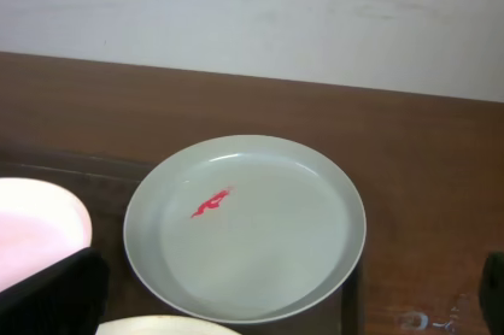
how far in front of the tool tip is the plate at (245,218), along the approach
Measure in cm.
19.7 cm
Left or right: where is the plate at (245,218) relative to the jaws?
Left
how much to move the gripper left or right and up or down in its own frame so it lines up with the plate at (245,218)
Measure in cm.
4.1 cm to the left, 13.7 cm down
